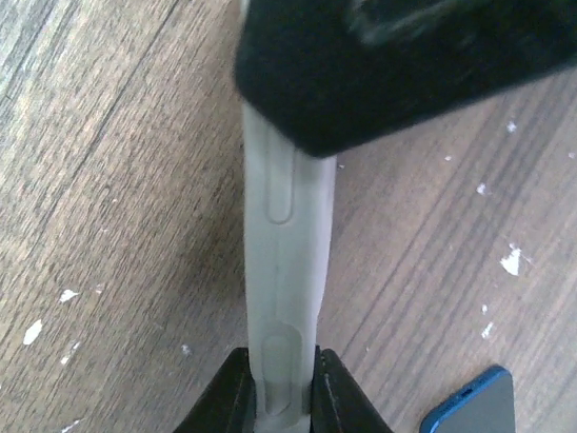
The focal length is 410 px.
Pixel (563, 385) has a depth from the camera of 12.1 inches.
The distance between the camera and pixel (112, 368) comes out to 5.5 inches.
The picture puts pixel (382, 172) at a depth of 6.8 inches.
Looking at pixel (468, 294) and pixel (374, 116), the camera sits closer to pixel (374, 116).
